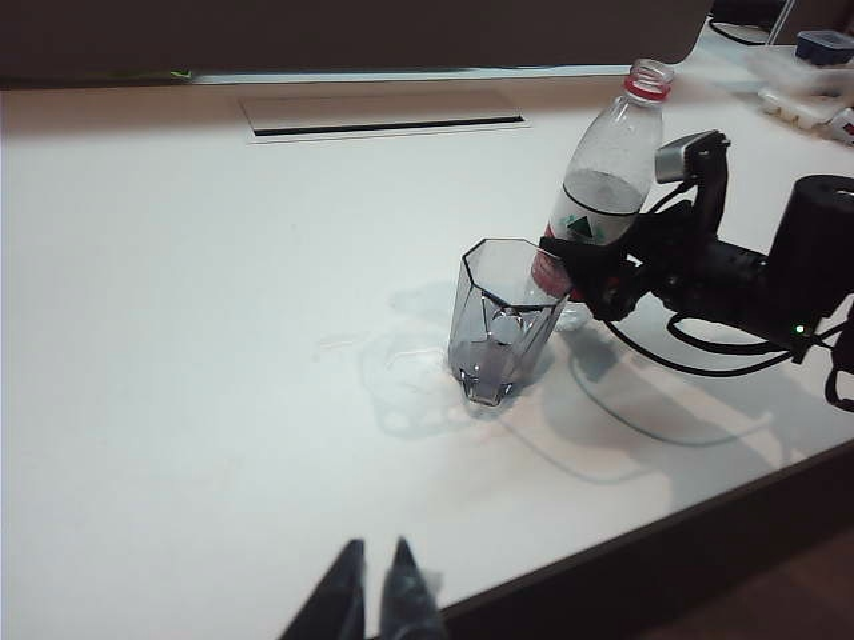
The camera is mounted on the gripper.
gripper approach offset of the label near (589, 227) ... 37.8 centimeters
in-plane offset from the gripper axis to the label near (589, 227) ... Right: 12.1 centimeters / down: 8.3 centimeters
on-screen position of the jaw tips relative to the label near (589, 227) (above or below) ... Below
